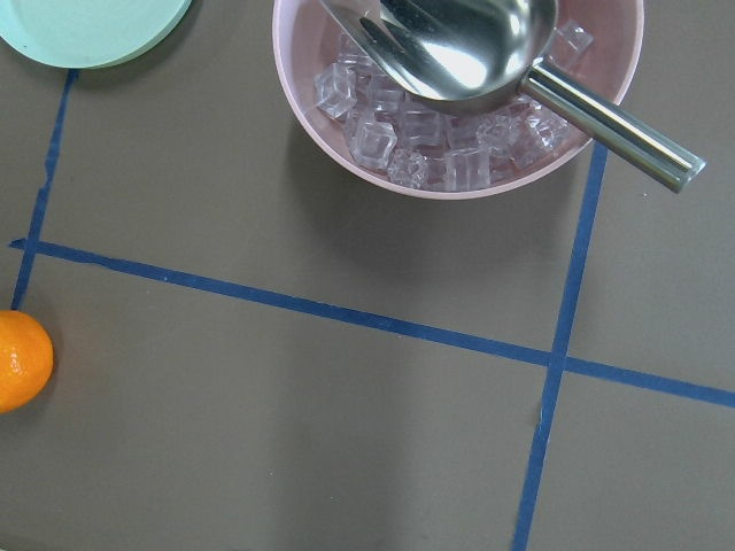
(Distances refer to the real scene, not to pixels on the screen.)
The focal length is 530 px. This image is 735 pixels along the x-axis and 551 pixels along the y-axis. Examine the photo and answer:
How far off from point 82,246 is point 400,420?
276 mm

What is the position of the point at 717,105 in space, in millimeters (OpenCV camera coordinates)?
(242, -117, 368)

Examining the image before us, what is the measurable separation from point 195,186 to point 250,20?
0.134m

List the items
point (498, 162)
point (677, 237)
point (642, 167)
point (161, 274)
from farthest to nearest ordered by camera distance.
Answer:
point (161, 274), point (677, 237), point (498, 162), point (642, 167)

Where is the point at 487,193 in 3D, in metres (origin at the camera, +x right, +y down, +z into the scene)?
(0.065, -0.044, 0.290)

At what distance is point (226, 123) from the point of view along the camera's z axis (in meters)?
0.403

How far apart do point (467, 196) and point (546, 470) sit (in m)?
0.204

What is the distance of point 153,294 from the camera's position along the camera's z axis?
401 millimetres

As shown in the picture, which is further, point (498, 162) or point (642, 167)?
point (498, 162)

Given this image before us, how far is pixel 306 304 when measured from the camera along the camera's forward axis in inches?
15.30

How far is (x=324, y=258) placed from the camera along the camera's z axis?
1.277 feet

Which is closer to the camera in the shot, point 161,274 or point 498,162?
point 498,162

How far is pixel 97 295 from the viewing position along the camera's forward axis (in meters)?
0.405

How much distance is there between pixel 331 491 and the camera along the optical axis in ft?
1.244

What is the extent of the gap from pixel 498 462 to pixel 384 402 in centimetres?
8.9

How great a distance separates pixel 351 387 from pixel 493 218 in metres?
0.158

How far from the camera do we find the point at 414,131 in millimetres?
338

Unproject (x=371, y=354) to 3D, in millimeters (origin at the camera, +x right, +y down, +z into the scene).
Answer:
(2, 58, 382)

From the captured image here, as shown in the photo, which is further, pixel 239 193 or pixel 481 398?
pixel 239 193

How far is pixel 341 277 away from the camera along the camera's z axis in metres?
0.387

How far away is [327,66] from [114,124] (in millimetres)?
184

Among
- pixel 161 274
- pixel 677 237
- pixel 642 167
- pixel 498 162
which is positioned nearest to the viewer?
pixel 642 167

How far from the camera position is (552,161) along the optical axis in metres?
0.284
